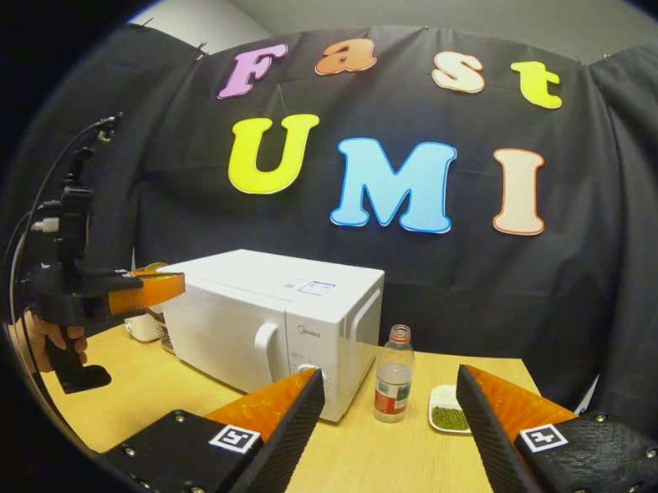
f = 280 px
Taking depth into account, what's the distance between pixel (x=361, y=229) and pixel (x=526, y=413)?
Answer: 0.699 m.
Which is the more faraway one, pixel (x=240, y=221) or pixel (x=361, y=229)?
Answer: Pixel (x=240, y=221).
Let me know whether pixel (x=461, y=139) is farther from the camera than 0.4 m. Reply YES or NO.
Answer: YES.
